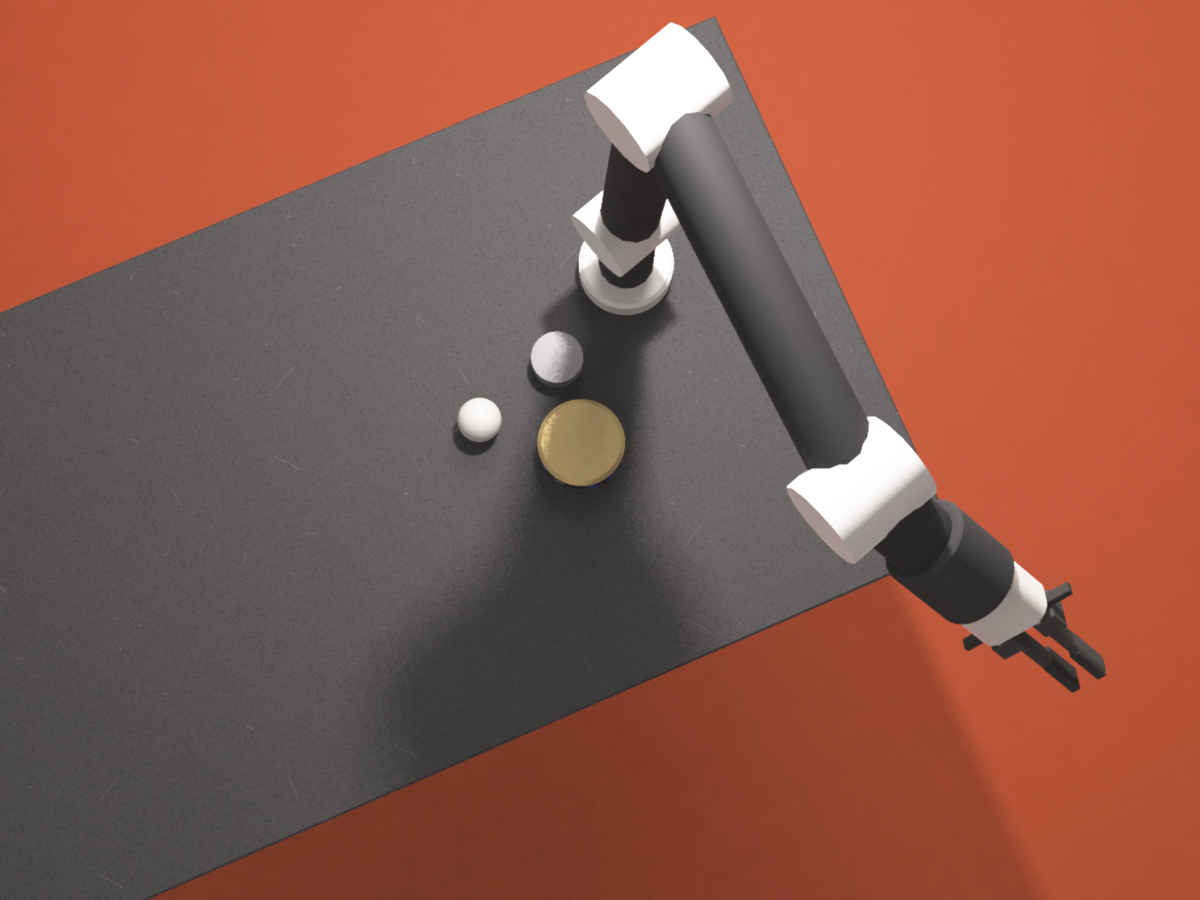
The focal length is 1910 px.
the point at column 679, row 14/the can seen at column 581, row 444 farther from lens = The point at column 679, row 14.
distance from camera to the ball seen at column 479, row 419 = 1.84 m.
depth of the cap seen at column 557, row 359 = 1.86 m.
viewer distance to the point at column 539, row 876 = 2.62 m.
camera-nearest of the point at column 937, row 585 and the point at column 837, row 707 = The point at column 937, row 585.
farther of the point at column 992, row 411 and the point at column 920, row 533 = The point at column 992, row 411.
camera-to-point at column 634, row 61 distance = 1.32 m.
